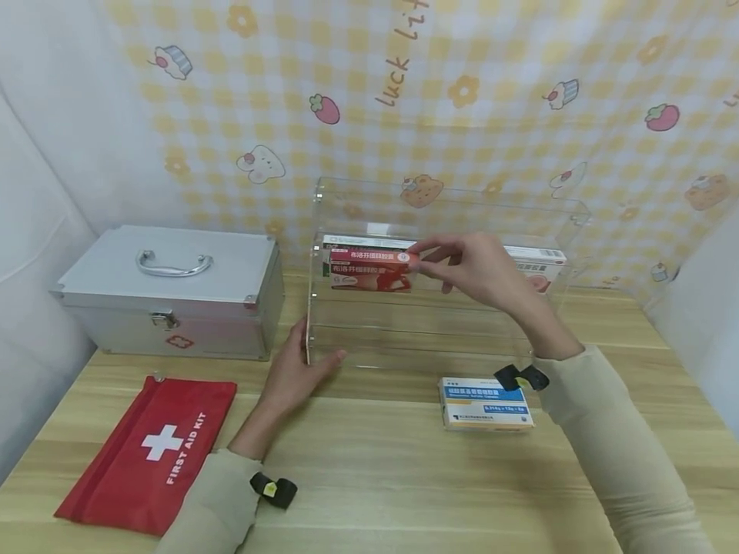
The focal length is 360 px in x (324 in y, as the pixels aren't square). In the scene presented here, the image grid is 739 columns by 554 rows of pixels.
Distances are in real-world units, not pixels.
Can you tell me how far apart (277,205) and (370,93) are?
265mm

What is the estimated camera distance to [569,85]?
17.87 inches

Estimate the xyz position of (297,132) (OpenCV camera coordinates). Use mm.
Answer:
(-106, -235, 526)

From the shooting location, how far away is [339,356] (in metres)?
0.525

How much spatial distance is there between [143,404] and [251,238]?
0.291m

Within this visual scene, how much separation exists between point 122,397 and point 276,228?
1.216 ft

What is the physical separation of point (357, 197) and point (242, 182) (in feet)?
0.621

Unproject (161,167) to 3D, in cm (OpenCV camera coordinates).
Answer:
(-32.9, -19.3, 57.0)

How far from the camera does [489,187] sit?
571mm

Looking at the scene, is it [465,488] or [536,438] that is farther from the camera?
[536,438]

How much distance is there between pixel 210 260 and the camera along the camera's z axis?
50.6 cm

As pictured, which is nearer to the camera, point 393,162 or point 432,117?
point 432,117

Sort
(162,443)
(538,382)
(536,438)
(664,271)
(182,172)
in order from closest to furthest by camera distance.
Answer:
(538,382) < (162,443) < (536,438) < (182,172) < (664,271)

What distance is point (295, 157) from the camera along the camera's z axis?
0.557 metres

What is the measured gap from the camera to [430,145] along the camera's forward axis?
0.502 m

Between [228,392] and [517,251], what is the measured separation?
1.539ft

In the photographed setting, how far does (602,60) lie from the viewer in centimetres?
43.7

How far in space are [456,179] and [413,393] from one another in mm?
372

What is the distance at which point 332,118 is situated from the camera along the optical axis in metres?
0.494

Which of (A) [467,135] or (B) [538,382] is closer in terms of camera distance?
(B) [538,382]

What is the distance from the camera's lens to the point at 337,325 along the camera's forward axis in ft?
2.127

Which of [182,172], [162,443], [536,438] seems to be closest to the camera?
[162,443]

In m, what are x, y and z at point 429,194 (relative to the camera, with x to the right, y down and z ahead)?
(0.096, -0.147, 0.569)
